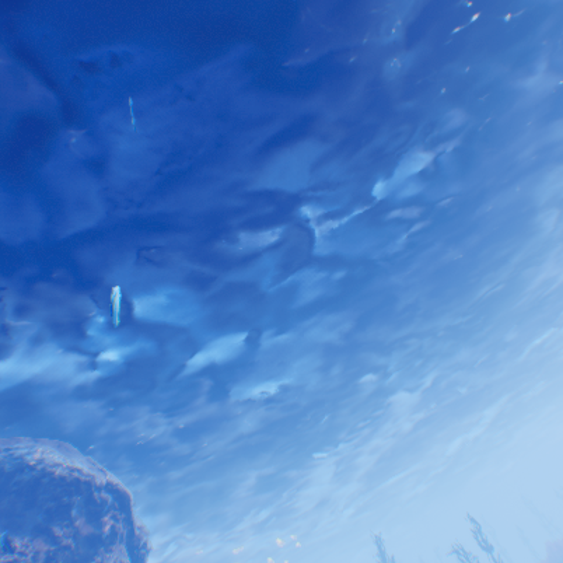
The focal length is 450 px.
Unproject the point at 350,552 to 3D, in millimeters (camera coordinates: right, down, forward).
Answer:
(8381, 32203, 54028)

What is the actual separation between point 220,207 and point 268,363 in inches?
262

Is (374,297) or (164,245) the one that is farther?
(374,297)

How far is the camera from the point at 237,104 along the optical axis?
24.9 ft

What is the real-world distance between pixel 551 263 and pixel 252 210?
1495cm

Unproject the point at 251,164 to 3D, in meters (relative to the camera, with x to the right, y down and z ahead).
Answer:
(-0.56, -2.26, 8.61)

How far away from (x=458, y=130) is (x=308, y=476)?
67.1 feet

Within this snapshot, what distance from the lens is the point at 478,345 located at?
71.0 feet

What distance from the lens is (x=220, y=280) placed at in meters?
10.6

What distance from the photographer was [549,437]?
6182 centimetres

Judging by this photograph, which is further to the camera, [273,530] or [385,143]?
[273,530]

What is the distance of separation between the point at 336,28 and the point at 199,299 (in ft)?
21.0

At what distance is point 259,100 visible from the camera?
7.72m

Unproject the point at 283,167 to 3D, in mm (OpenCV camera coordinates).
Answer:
(61, -2307, 8972)

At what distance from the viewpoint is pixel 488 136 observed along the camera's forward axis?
35.9ft

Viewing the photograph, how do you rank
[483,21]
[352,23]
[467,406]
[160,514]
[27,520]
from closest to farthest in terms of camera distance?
1. [352,23]
2. [483,21]
3. [27,520]
4. [160,514]
5. [467,406]

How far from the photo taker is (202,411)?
47.9ft

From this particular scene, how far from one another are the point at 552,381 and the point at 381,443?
18.5 metres

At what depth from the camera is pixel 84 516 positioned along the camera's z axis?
33.8 feet

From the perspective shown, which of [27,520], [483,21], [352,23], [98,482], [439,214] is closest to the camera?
[352,23]

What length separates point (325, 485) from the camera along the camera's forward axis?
90.4 ft

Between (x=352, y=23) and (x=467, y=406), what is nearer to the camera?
(x=352, y=23)

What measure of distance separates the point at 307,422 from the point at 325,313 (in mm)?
7470
